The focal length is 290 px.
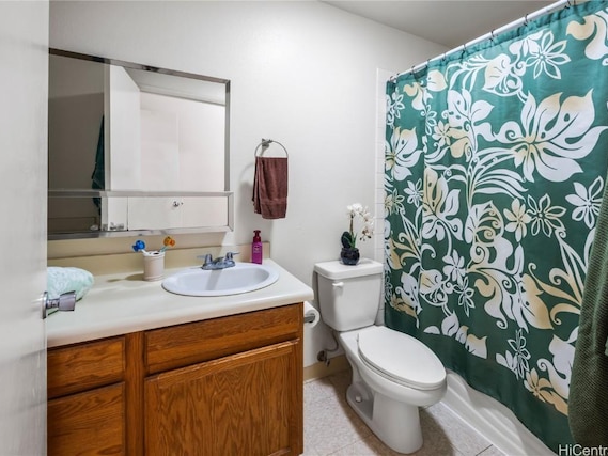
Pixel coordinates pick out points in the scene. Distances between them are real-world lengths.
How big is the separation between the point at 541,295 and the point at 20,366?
1566mm

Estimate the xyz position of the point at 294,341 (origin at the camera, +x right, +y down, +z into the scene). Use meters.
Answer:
(-0.04, 0.47, 1.19)

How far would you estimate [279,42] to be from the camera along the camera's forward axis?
5.28 ft

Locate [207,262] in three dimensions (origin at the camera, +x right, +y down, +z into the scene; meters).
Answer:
(-0.47, 0.17, 1.41)

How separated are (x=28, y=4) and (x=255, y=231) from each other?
1.22 m

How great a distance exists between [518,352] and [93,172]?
2008 millimetres

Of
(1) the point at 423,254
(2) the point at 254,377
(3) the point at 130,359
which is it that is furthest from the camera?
(1) the point at 423,254

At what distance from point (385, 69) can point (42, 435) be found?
2298 mm

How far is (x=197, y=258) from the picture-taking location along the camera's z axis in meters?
1.50

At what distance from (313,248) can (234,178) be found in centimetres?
63

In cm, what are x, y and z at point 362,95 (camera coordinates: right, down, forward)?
(38, -86, 187)

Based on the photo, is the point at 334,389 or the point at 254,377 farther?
the point at 334,389

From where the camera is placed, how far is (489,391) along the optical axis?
1.39 metres

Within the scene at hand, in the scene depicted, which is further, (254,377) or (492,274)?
(492,274)

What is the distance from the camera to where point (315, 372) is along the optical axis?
1.86 meters

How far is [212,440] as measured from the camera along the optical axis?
106 cm

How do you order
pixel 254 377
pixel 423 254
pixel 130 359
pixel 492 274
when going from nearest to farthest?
pixel 130 359 → pixel 254 377 → pixel 492 274 → pixel 423 254

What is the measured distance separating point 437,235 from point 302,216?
2.52ft

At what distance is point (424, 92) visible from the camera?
65.9 inches

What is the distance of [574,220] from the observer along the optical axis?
1.07 metres

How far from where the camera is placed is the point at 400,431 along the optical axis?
1.35 meters

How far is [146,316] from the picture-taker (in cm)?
93

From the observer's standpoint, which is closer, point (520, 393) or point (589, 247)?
point (589, 247)
